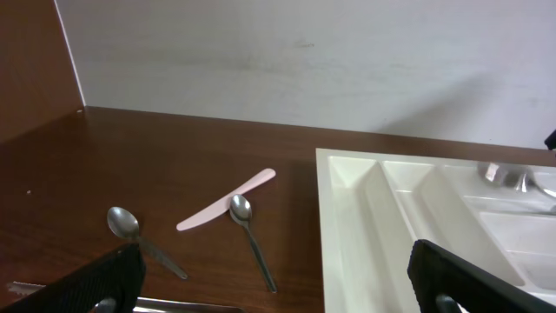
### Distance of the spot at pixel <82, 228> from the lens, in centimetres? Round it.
It's about 33 centimetres away.

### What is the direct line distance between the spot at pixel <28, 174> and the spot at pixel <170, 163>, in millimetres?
It's about 205 millimetres.

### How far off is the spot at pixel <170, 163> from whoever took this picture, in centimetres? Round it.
I'd say 46 centimetres.

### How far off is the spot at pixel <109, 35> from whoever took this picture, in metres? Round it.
0.59 metres.

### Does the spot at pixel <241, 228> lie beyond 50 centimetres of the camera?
no

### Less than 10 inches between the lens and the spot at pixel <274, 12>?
no

